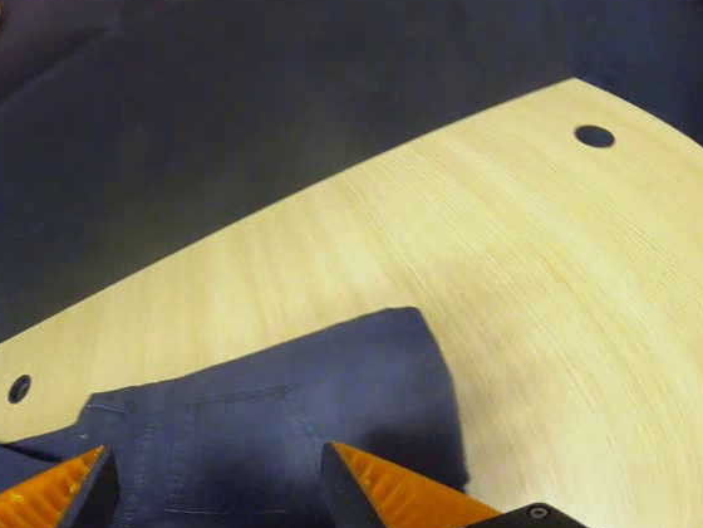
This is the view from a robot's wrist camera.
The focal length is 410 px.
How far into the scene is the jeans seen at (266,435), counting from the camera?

Somewhere near 11.1 inches.

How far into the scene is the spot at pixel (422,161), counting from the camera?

Somewhere near 19.1 inches.

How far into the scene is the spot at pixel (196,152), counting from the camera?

Somewhere near 16.5 inches.

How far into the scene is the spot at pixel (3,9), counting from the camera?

Somewhere near 7.5 inches.

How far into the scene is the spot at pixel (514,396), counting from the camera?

Somewhere near 10.8 inches.

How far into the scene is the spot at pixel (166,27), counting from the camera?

Somewhere near 11.4 inches.

